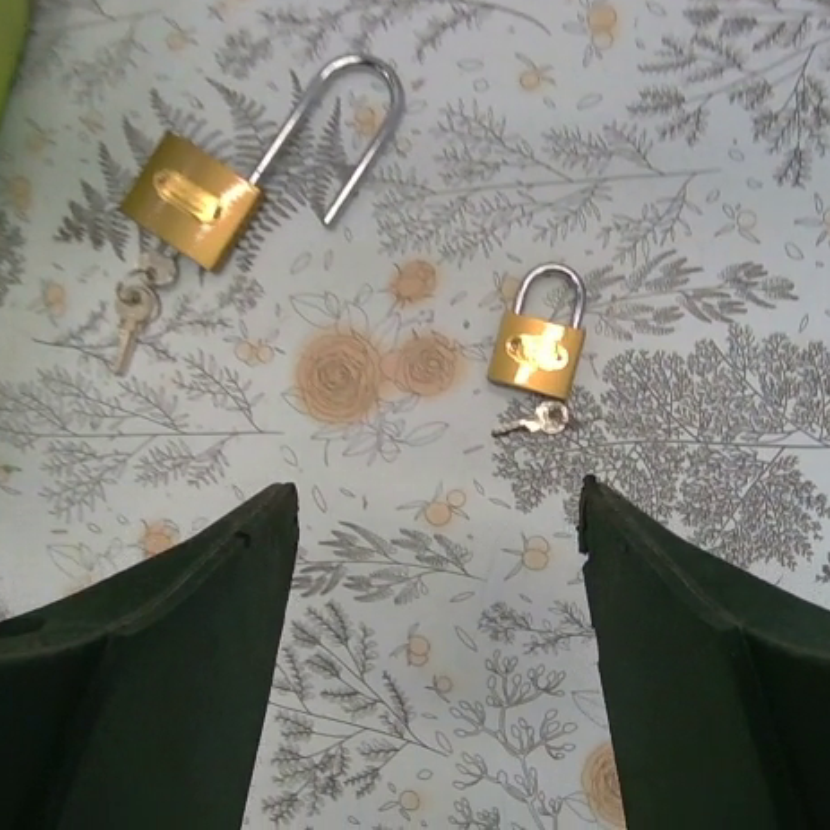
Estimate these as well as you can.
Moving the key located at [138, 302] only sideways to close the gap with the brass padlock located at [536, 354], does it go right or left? Right.
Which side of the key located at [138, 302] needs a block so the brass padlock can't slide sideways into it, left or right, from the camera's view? Right.
